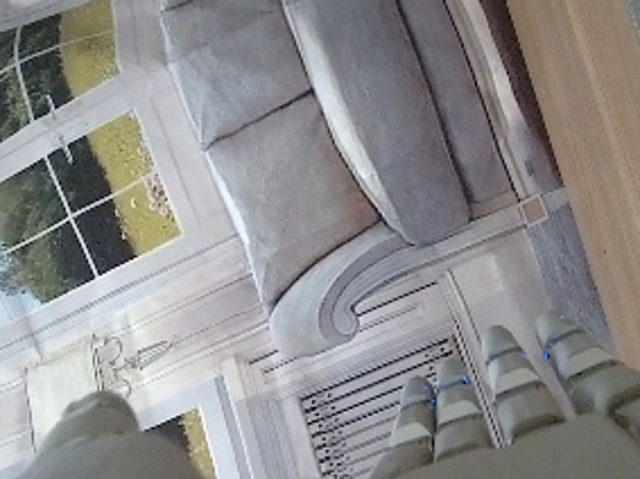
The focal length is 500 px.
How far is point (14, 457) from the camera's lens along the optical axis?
0.65 metres

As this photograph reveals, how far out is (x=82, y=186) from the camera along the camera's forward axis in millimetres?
681

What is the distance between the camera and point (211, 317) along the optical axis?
2.030 feet

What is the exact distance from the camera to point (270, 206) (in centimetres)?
61.9

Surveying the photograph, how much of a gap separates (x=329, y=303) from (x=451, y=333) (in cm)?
14.1

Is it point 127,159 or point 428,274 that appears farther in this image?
point 127,159

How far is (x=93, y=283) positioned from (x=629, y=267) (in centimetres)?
60.8

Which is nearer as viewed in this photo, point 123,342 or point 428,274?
point 428,274

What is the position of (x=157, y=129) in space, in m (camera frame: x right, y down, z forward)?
(-0.190, -0.115, 0.658)

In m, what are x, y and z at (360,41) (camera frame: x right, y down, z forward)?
(0.051, -0.201, 0.607)

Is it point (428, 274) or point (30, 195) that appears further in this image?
point (30, 195)

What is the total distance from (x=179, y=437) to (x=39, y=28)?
0.53 m

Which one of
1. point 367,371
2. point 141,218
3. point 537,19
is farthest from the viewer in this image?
point 141,218

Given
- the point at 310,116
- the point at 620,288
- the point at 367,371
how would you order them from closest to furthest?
the point at 620,288, the point at 367,371, the point at 310,116

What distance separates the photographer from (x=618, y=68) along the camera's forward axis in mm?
317

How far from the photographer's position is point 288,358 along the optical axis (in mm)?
572

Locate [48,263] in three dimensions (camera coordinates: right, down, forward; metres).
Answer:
(-0.340, 0.035, 0.692)

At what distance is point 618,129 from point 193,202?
1.539 feet

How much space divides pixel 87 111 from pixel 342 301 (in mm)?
386

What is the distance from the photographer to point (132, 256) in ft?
2.17

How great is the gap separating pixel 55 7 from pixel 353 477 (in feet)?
2.27

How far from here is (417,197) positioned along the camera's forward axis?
1.860ft

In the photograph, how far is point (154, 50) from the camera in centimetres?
67.7
